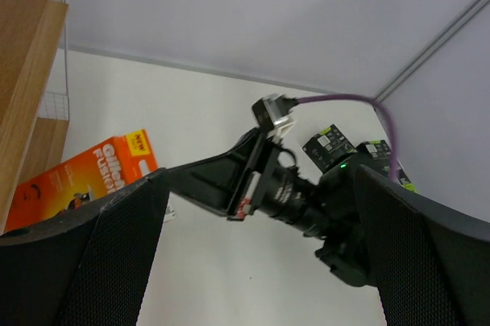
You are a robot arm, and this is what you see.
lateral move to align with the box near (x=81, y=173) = Left: 17.2 cm.
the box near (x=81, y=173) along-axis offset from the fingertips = 8.2 cm.
